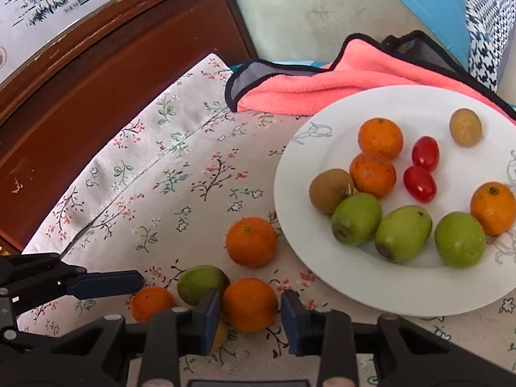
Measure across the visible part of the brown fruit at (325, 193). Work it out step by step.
Real span ≈ 3.1 cm
Opposite edges: (313, 205), (347, 172)
Span in the image = √((347 - 313)² + (205 - 172)²) = 47 px
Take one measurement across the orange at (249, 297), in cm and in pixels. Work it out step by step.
Real span ≈ 2.9 cm
Opposite edges: (249, 278), (249, 332)
Span in the image = 332 - 278 = 54 px
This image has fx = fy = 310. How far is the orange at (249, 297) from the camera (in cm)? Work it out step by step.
Depth = focal length · real span / span in the image = 310 · 2.9 / 54 = 16.6 cm
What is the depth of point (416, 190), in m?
0.173
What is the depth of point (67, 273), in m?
0.180
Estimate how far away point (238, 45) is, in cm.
40.8
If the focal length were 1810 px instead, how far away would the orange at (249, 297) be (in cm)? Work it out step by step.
Depth = focal length · real span / span in the image = 1810 · 2.9 / 54 = 97.2 cm
